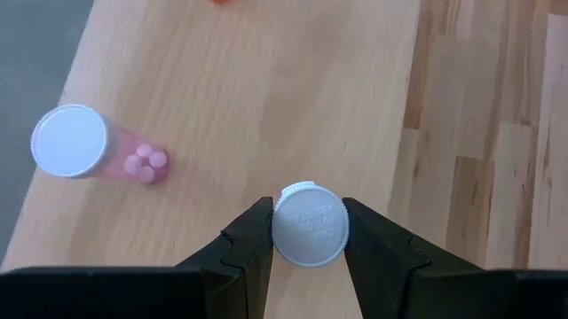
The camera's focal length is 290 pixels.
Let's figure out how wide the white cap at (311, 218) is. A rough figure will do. Maybe 2 cm.
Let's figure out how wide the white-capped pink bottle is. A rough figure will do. Maybe 2 cm.
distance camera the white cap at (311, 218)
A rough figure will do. The depth is 9 cm.
